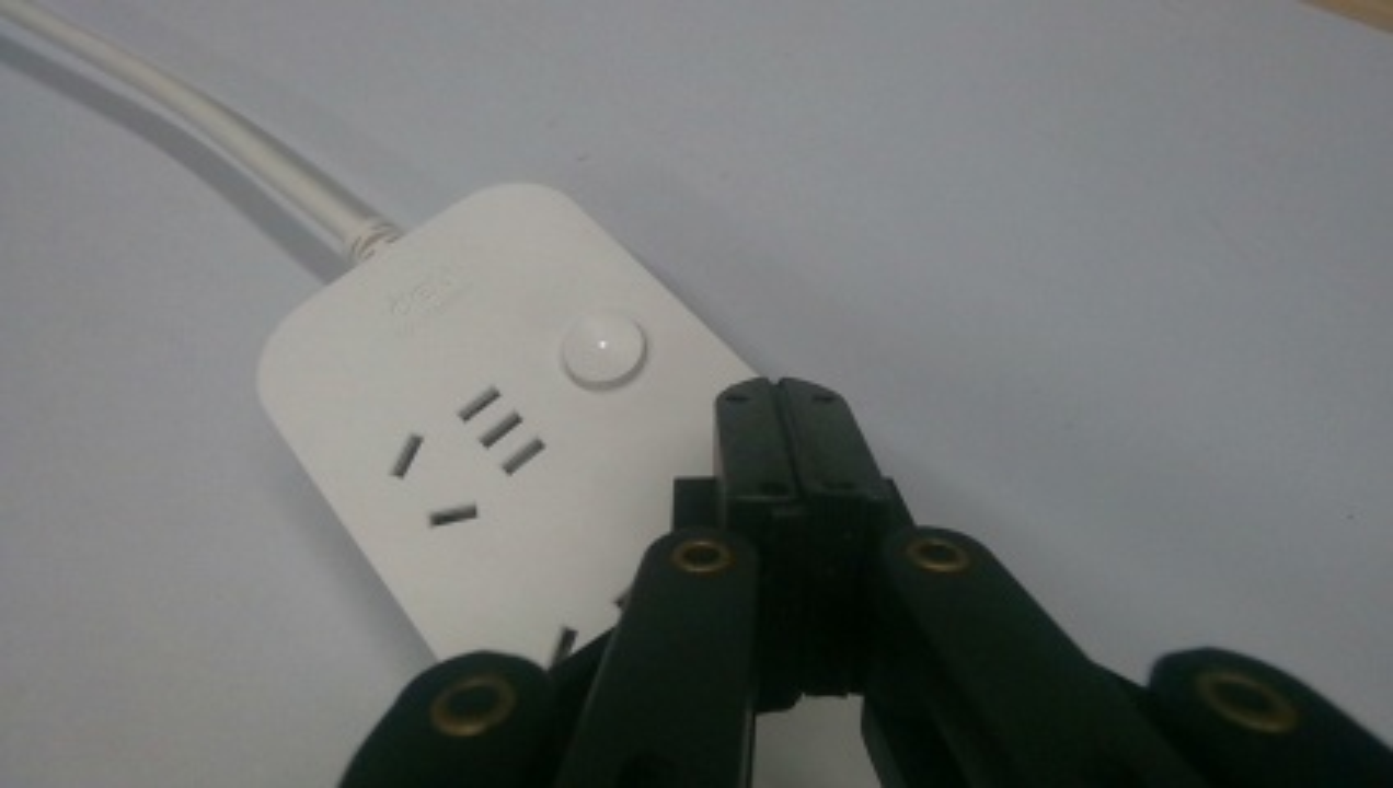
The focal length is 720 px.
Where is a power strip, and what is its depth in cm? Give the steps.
Location: (494, 375)
Opposite edges: (353, 537), (681, 306)
Span in pixels = √((681 - 353)² + (537 - 306)²) = 401 px
Real span ≈ 6.6 cm
Depth = focal length × real span / span in pixels = 720 × 6.6 / 401 = 11.9 cm
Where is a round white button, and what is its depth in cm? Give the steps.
Location: (606, 346)
Opposite edges: (563, 349), (645, 349)
Span in pixels = 645 - 563 = 82 px
Real span ≈ 1.4 cm
Depth = focal length × real span / span in pixels = 720 × 1.4 / 82 = 12.3 cm
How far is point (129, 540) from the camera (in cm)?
14.3
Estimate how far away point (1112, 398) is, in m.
0.153
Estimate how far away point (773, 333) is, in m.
0.161
